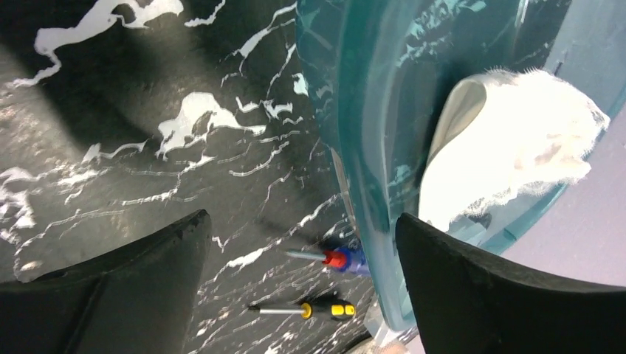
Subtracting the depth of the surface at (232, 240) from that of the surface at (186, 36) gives -9 cm.
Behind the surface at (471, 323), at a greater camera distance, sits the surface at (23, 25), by 2 cm.
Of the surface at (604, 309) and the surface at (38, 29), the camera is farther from the surface at (38, 29).
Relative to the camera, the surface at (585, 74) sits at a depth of 36 cm.
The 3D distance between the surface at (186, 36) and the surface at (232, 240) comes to 14 cm.
